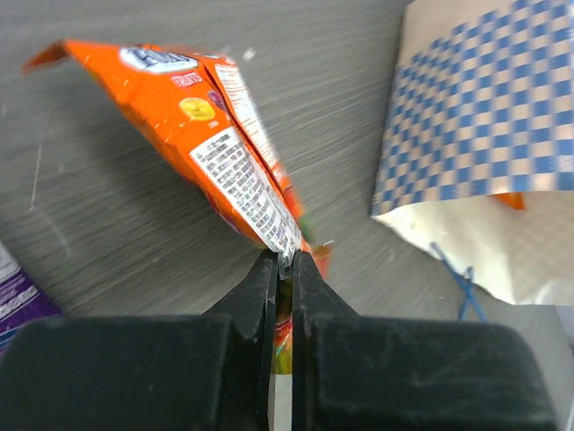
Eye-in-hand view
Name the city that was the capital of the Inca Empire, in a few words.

Cusco

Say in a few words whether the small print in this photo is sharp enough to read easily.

No, it's too blurry

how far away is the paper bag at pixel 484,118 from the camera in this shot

24.8 cm.

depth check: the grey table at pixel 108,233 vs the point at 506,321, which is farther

The point at 506,321.

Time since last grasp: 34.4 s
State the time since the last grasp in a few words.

34.4 s

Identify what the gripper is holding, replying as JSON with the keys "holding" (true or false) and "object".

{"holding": true, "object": "orange packet"}

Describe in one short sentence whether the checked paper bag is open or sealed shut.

The checked paper bag is open.

